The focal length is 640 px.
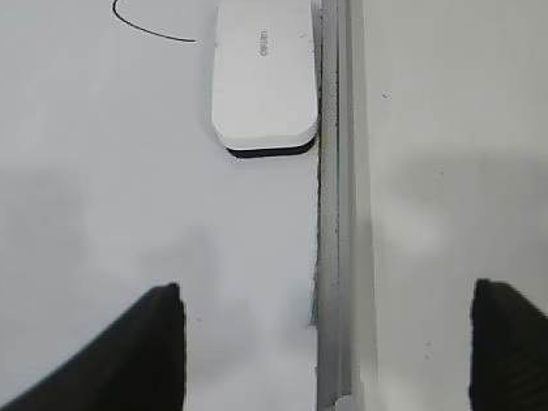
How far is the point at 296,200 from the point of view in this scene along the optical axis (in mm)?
367

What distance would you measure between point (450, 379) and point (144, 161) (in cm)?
21.7

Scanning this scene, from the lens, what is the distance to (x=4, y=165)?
0.40 meters

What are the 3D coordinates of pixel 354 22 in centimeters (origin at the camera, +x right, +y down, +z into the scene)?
(5.8, -13.3, 45.9)

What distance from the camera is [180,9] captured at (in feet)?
1.55

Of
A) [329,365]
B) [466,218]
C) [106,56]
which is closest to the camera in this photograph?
[329,365]

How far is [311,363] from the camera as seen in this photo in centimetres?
30.7

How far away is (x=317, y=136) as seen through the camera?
1.266ft

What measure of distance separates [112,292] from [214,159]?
3.84 inches

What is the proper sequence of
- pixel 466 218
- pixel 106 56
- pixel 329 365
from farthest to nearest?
pixel 106 56 → pixel 466 218 → pixel 329 365

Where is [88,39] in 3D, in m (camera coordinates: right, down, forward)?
(-0.129, -0.116, 0.461)

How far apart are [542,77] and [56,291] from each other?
12.84 inches

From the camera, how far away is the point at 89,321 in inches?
13.38

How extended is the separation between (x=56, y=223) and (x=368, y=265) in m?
0.18

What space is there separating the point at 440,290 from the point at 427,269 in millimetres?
14

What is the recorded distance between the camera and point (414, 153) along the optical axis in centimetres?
38.7

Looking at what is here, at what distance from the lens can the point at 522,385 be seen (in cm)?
9.2

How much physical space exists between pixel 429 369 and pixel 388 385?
0.02 metres

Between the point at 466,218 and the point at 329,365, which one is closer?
the point at 329,365

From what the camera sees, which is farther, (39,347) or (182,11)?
(182,11)

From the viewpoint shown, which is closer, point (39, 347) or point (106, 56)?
point (39, 347)

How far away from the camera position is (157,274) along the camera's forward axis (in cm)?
35.2

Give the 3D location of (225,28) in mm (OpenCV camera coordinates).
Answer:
(-31, -113, 411)
